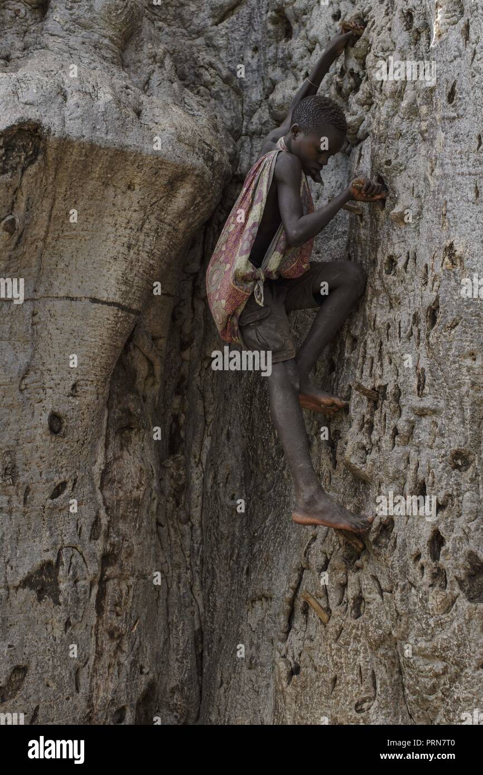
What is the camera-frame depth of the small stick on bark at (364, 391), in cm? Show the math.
Edge pixels: (353, 386), (379, 397)
Actual span parallel to the image plane ≈ 11.8 cm
Span in the image = √((379 - 353)² + (397 - 386)²) = 28 px
Focal length ≈ 970 px
Depth = focal length × actual span / span in the image = 970 × 11.8 / 28 = 408.8 cm
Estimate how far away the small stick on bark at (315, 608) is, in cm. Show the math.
Edge pixels: (304, 593), (328, 622)
Actual span parallel to the image plane ≈ 16.5 cm
Span in the image = √((328 - 304)² + (622 - 593)²) = 38 px
Depth = focal length × actual span / span in the image = 970 × 16.5 / 38 = 421.2 cm
